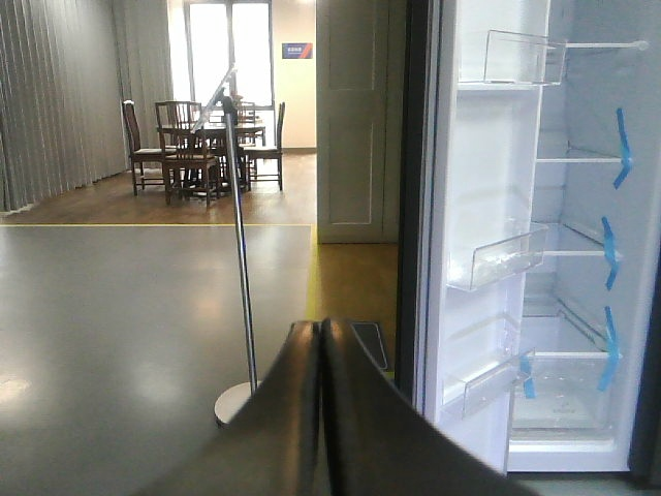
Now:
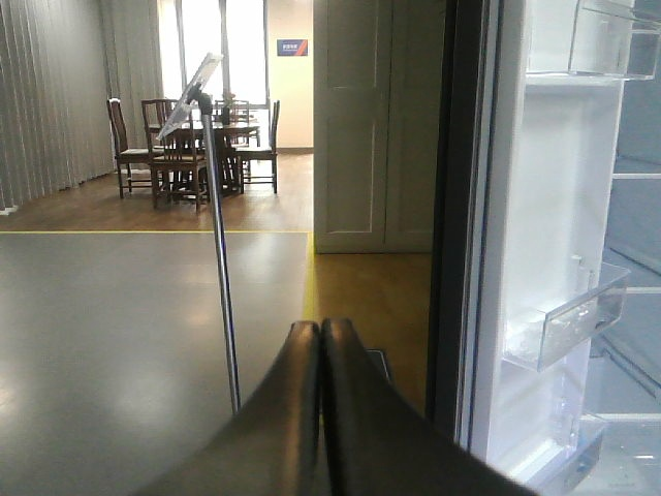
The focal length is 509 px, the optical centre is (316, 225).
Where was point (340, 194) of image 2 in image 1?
[341, 188]
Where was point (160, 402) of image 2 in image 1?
[182, 364]
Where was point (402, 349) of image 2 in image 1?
[394, 323]
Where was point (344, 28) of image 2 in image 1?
[344, 35]
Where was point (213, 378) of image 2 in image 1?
[227, 346]
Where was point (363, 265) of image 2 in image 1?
[362, 253]
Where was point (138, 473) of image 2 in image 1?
[167, 417]
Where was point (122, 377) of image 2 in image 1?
[147, 345]
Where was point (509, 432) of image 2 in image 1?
[459, 350]
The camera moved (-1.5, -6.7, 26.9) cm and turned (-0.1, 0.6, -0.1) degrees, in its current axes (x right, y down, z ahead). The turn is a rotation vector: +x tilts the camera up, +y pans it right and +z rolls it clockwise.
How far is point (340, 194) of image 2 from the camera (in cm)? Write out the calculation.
Same point in image 1: (341, 188)
Lens distortion: small
Without the rotation = (341, 188) rotated by (0.1, -0.6, 0.1) degrees = (336, 187)
Disparity in y = 187 - 194 = -7 px, too small to triangulate
Estimated depth ≈ 340.0 cm
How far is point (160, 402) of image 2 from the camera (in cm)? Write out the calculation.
Same point in image 1: (182, 364)
Lens distortion: small
Without the rotation = (182, 364) rotated by (0.1, -0.6, 0.1) degrees = (176, 363)
Disparity in y = 363 - 402 = -39 px
Pixels from centre = 363 - 225 = 138 px
Depth = (focal length · move down - pixels from centre · move ahead) / disparity = (509 · (-6.7) - 138 · 26.9) / (-39) = (-3410.3 - 3712.2) / (-39) = -7122.5 / (-39) = 182.6 cm
